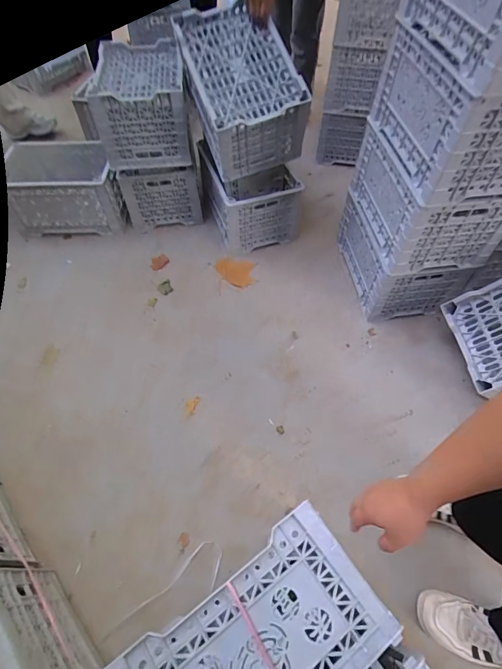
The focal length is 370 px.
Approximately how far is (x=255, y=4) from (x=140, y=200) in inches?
27.45

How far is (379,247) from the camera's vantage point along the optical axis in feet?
3.56

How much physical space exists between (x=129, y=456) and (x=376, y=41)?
158.8cm

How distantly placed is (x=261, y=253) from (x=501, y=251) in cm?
78.2

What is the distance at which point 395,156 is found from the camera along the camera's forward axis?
3.094 ft

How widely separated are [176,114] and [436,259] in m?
0.87

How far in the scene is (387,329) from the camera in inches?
47.56

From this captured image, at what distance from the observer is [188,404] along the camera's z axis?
1071 millimetres

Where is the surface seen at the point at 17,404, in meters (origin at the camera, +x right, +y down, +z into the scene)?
(-0.651, 0.194, 1.029)

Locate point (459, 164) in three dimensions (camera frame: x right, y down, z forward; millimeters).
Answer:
(426, -349, 756)

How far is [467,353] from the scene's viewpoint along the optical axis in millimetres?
1002

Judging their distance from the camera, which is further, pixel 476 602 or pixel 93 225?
pixel 93 225

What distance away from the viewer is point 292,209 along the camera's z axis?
4.345ft

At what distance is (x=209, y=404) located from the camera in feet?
3.53

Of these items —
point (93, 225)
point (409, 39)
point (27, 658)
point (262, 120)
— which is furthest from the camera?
point (93, 225)

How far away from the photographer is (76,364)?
44.68 inches

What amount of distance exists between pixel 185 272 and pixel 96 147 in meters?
0.63

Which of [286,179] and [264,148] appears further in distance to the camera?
[286,179]

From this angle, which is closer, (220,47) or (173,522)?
(173,522)

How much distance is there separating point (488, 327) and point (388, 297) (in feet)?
0.91

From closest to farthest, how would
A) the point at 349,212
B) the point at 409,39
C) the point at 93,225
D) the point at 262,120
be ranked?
the point at 409,39, the point at 262,120, the point at 349,212, the point at 93,225

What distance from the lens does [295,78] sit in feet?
3.34

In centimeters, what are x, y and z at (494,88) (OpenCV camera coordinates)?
(41.7, -42.1, 63.1)
